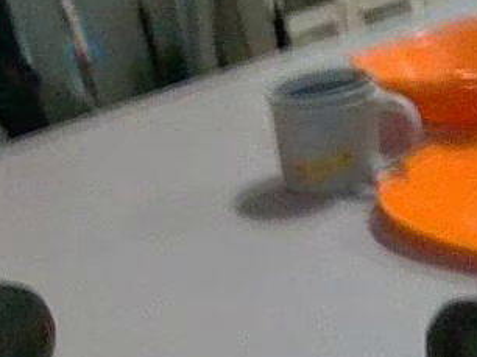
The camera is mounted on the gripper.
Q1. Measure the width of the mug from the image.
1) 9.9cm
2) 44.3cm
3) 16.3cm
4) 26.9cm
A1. 1

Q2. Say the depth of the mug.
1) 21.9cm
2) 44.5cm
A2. 2

